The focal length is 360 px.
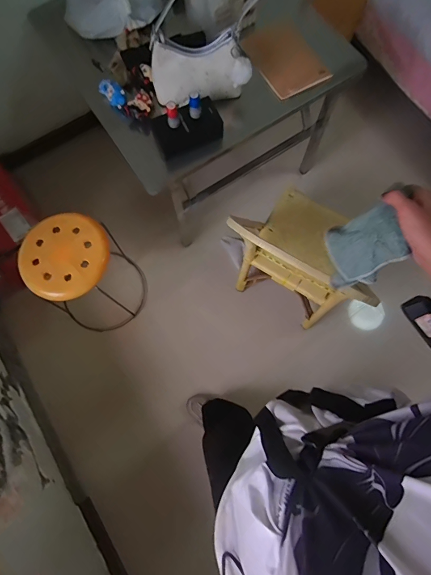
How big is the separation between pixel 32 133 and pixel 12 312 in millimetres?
753

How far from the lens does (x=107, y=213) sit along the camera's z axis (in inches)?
68.11

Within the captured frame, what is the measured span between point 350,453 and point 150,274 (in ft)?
3.982

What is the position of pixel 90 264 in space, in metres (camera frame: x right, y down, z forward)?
(-0.373, -0.070, 1.059)

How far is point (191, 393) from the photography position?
149.9 cm

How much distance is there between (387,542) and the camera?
0.742 feet

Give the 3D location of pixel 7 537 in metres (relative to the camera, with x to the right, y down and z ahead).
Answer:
(-0.485, 0.583, 0.830)

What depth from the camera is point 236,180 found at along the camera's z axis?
1437 millimetres

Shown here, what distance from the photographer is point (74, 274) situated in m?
1.047

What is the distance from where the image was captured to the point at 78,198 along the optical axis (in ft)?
5.514

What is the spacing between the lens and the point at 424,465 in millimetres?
246

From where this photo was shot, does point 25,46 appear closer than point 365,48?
Yes

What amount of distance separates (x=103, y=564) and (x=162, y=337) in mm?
768

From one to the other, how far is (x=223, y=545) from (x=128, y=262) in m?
1.101

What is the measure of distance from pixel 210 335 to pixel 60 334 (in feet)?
2.027

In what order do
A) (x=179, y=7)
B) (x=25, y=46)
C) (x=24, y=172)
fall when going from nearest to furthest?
(x=179, y=7)
(x=25, y=46)
(x=24, y=172)

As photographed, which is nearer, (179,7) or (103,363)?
(179,7)

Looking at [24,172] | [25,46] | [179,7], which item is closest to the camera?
[179,7]

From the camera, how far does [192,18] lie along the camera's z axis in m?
1.098

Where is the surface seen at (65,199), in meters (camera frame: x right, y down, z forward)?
(-0.704, -0.413, 1.667)

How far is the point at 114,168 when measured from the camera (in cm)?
162.9

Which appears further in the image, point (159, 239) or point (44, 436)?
point (159, 239)

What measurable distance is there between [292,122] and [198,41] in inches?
16.11
